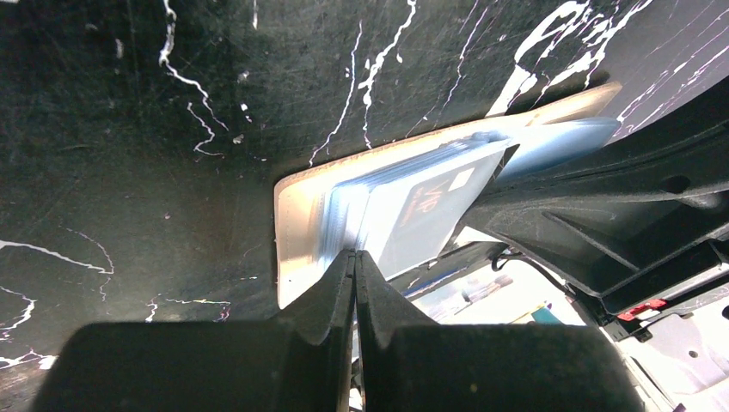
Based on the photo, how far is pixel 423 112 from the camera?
0.110 meters

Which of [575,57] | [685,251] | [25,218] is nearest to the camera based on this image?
[25,218]

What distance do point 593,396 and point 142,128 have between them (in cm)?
7.6

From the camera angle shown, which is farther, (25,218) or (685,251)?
(685,251)

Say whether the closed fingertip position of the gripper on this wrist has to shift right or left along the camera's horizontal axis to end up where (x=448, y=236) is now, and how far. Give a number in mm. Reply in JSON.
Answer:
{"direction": "right", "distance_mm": 48}

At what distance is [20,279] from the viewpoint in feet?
0.281

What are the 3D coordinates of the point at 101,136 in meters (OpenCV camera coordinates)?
(-0.045, -0.013, 0.065)

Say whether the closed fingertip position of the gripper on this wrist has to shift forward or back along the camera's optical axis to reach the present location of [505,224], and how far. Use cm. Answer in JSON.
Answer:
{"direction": "forward", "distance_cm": 2.4}

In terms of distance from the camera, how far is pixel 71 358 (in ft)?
0.103

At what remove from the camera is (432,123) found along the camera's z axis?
0.388ft

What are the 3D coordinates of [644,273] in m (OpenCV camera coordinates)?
(0.127, 0.028, 0.163)

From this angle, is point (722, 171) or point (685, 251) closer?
point (722, 171)

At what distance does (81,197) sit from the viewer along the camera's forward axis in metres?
0.074

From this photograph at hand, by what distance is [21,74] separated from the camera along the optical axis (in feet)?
0.168

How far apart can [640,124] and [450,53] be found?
247 millimetres

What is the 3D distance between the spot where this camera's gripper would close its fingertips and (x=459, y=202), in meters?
0.052

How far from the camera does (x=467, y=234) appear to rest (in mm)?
210

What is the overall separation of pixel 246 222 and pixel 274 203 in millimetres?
12

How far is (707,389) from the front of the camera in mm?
342

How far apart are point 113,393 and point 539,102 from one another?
15.8 centimetres

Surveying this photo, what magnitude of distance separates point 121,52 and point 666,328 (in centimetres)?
47.9

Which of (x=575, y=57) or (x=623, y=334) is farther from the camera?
(x=623, y=334)

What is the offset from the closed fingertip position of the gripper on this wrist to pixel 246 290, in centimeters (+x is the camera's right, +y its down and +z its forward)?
(-4.6, 1.7, 1.2)

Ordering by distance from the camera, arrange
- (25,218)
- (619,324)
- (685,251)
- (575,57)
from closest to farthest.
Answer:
(25,218), (575,57), (685,251), (619,324)

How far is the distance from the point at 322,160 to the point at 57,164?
0.195ft

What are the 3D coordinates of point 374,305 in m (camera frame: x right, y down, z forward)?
(0.004, 0.022, 0.086)

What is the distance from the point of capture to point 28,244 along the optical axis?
0.256 feet
